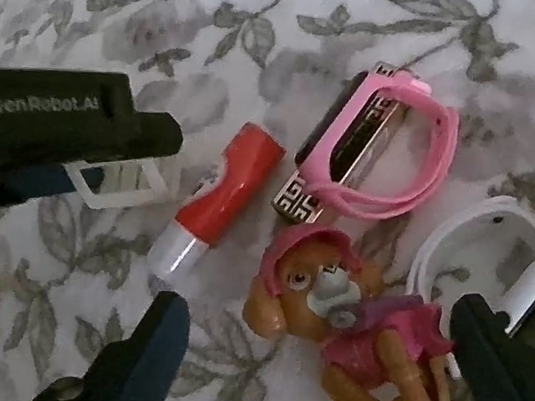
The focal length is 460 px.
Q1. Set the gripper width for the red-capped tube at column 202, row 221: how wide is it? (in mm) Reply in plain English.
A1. The real-world width of the red-capped tube at column 202, row 221 is close to 19 millimeters.

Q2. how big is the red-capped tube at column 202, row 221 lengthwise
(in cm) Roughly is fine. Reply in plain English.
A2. The length of the red-capped tube at column 202, row 221 is about 8 centimeters.

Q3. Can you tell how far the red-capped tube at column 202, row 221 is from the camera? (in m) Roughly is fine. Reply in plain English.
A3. The red-capped tube at column 202, row 221 appears at a camera distance of 0.18 meters.

